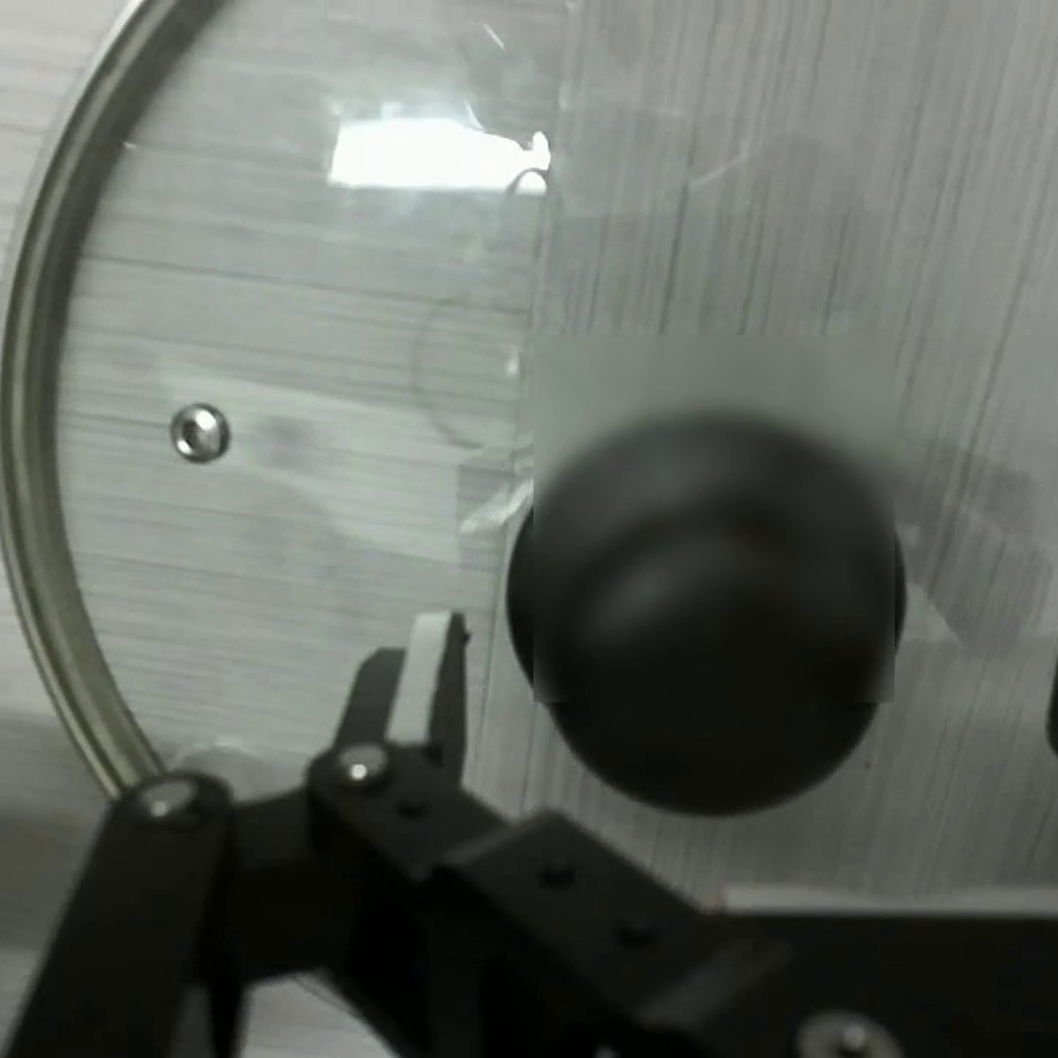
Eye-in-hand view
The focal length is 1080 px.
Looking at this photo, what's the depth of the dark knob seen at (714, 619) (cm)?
15.4 centimetres

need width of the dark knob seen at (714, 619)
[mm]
62 millimetres

